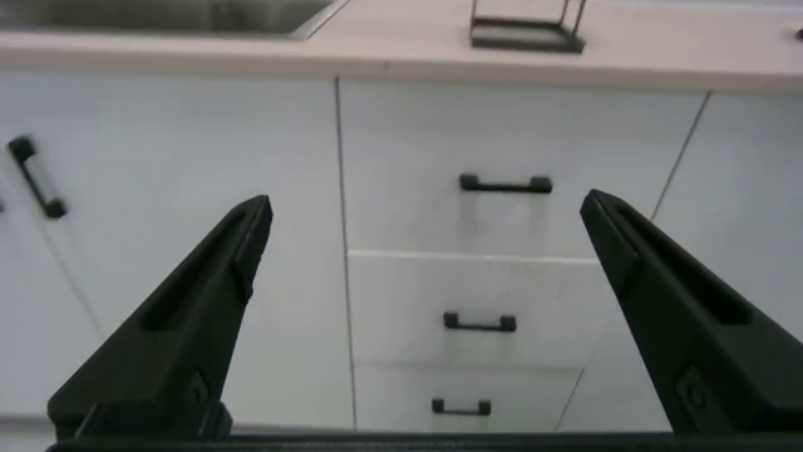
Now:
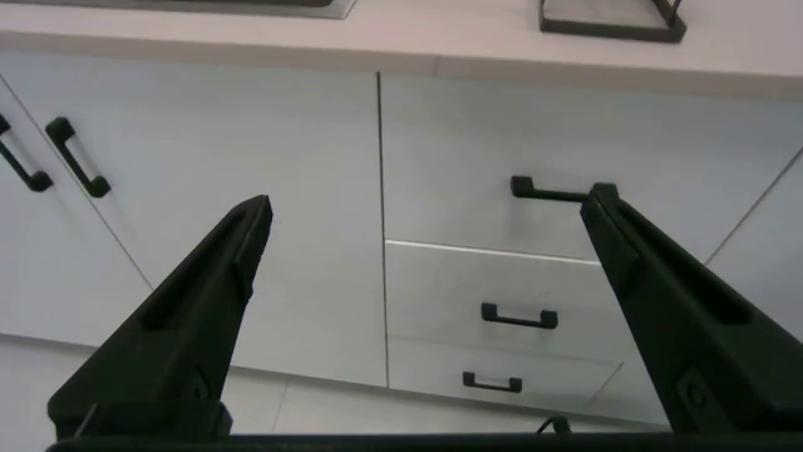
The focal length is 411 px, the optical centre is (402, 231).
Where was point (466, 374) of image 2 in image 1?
[435, 402]
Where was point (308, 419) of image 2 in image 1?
out of view
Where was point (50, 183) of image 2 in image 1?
[3, 209]
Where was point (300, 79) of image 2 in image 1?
[266, 89]
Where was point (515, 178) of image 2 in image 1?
[462, 177]
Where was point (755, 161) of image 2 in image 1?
[658, 151]
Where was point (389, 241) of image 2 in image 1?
[351, 252]
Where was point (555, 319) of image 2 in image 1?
[514, 324]
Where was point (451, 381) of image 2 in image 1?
[419, 411]
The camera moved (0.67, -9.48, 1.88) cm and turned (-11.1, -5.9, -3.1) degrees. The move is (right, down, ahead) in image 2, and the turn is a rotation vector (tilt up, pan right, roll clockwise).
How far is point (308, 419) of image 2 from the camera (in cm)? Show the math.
In image 1: out of view, so can't triangulate
Depth by eye: about 79.8 cm
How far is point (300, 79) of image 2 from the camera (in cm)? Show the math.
In image 1: (266, 89)
Lens distortion: small
With the camera's turn undone = (266, 89) rotated by (11.1, 5.9, 3.1) degrees = (312, -9)
Parallax in y = -9 - 79 = -88 px
Pixels from centre = -9 - 231 = -240 px
Depth = (focal length * move down - pixels from centre * move ahead) / parallax = (411 * (-9.48) - (-240) * 1.88) / (-88) = (-3896.28 - (-451.2)) / (-88) = -3445.08 / (-88) = 39.1 cm
